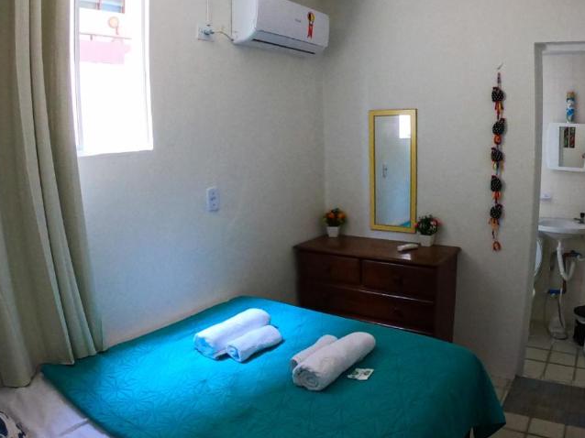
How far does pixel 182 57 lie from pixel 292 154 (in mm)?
1017

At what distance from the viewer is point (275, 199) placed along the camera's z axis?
3.32 meters

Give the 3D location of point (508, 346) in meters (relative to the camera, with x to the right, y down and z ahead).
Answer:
(1.43, 0.84, 3.16)

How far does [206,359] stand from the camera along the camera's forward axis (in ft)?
7.37

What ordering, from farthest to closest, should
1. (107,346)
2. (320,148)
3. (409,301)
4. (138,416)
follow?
(320,148) > (409,301) > (107,346) > (138,416)

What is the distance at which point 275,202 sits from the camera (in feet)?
10.9

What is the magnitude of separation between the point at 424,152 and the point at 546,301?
5.69 ft

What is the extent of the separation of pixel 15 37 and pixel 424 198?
241cm

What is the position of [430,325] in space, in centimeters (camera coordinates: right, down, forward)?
(85, 66, 301)

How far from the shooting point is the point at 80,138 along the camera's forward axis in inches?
94.6

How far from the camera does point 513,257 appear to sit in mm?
3071

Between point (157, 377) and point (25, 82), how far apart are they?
1230mm

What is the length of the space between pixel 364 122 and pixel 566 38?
1342 mm

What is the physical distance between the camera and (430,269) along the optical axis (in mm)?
2955

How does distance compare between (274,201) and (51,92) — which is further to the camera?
(274,201)

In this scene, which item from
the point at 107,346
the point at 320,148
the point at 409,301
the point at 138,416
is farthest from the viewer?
the point at 320,148

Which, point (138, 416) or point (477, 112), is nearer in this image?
point (138, 416)

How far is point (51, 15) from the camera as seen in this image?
6.83 ft

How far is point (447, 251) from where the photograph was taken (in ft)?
10.4

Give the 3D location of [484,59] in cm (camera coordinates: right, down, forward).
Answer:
(118, -98, 300)

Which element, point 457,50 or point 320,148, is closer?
point 457,50

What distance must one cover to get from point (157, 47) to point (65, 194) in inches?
35.6

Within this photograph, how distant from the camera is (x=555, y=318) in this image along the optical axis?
12.4ft
